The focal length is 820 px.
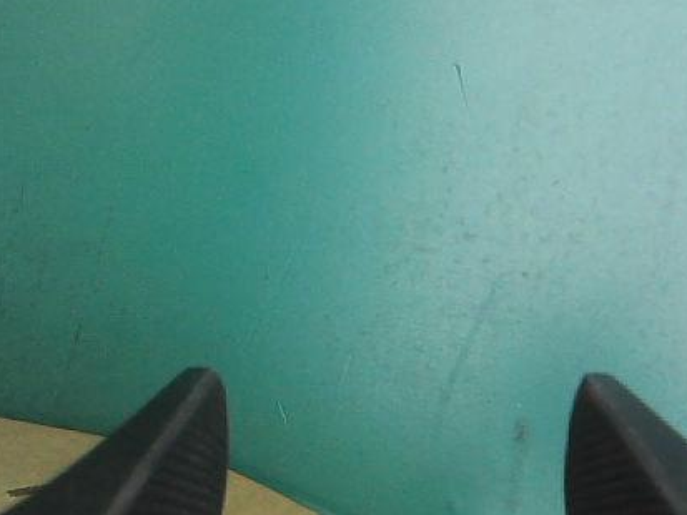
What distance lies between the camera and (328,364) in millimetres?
333

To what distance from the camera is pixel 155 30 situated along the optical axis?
37.4 cm

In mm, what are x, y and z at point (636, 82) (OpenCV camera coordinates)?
(113, -68, 309)

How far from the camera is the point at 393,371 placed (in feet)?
1.067

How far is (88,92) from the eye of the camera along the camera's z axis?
38.0 centimetres

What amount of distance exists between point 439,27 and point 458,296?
11.2 cm

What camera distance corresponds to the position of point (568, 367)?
1.005ft

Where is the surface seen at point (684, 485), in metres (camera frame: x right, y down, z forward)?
(0.036, 0.024, 0.087)

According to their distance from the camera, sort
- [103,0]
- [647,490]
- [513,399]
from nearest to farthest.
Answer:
1. [647,490]
2. [513,399]
3. [103,0]

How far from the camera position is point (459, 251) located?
12.70 inches

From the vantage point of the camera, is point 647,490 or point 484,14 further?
point 484,14

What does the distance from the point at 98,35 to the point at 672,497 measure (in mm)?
355

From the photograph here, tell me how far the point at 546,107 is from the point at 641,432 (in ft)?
0.780

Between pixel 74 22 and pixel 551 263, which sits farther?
pixel 74 22

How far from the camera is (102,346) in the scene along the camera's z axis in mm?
363

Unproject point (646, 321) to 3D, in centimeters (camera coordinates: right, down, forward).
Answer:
(11.2, 2.4, 30.0)

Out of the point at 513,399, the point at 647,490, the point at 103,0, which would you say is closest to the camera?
the point at 647,490

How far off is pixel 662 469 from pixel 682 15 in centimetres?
26.3

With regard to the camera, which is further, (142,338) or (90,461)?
(142,338)

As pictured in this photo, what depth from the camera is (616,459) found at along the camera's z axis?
99 mm

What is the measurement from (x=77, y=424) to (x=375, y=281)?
0.469 feet

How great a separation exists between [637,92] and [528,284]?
0.280ft

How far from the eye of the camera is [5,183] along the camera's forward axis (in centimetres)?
38.7
